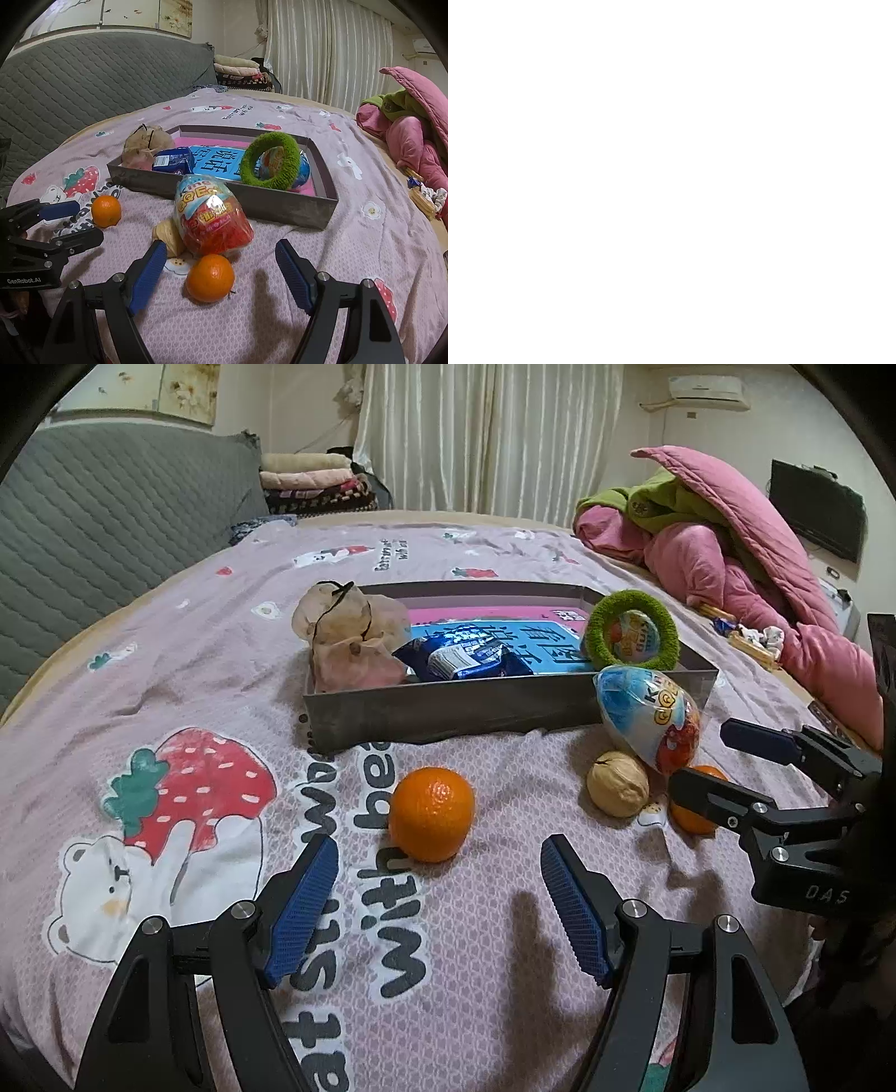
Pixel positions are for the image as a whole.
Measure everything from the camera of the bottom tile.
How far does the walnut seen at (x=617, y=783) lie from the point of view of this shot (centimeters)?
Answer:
15 cm
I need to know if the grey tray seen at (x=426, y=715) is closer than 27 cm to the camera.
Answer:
yes
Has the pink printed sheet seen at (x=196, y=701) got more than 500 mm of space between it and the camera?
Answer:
no
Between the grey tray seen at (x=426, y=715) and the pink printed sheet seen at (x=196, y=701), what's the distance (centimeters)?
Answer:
18 cm
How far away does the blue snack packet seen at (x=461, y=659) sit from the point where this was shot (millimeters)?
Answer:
200 mm
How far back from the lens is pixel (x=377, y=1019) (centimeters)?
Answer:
9 cm
